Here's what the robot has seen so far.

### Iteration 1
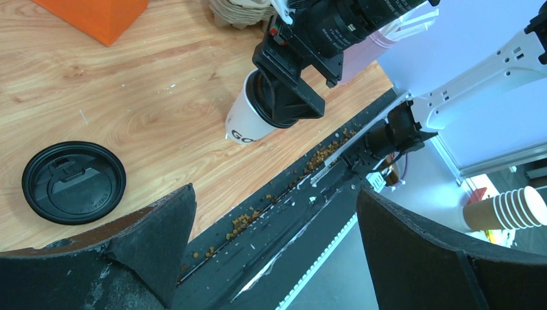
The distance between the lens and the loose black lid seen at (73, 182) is 307 mm.
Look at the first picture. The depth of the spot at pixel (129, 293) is 82 mm.
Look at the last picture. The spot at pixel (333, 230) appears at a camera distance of 502 mm.

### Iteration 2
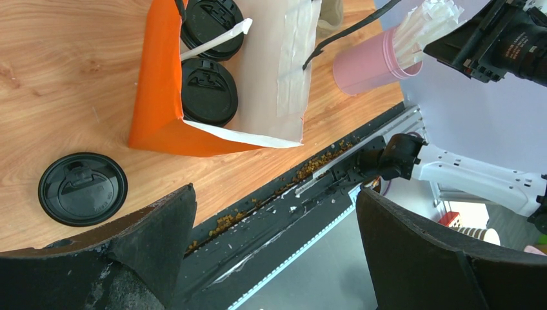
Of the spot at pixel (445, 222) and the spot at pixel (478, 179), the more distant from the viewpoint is the spot at pixel (445, 222).
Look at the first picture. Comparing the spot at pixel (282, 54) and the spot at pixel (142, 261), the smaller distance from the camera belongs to the spot at pixel (142, 261).
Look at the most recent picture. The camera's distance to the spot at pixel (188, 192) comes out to 134 mm.
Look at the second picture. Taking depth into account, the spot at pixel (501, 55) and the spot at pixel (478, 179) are 221 mm apart.
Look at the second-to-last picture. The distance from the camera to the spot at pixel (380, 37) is 532 mm.
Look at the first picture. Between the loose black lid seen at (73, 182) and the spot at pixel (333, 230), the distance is 395 mm.
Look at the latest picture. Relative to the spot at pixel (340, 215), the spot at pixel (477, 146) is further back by 130 mm.
